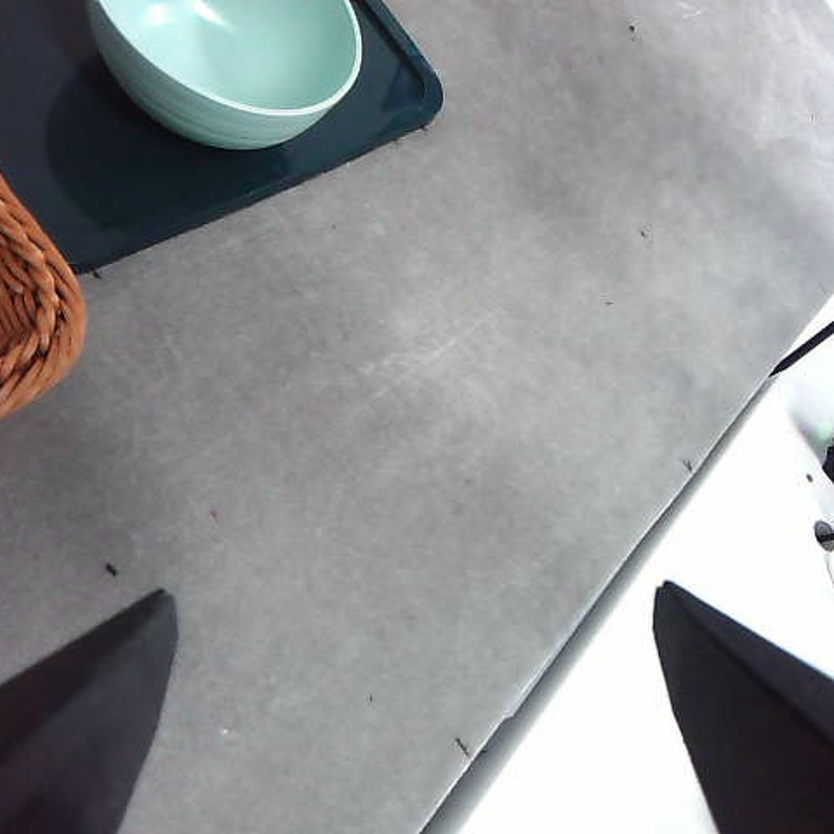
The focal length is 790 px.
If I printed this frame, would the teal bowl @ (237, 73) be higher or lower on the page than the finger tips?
higher
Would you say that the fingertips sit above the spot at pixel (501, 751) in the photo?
yes
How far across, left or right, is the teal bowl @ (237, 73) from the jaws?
left by 3.6 inches
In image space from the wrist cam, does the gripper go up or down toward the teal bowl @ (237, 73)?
up
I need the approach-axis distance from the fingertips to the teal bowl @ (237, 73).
12.7 inches
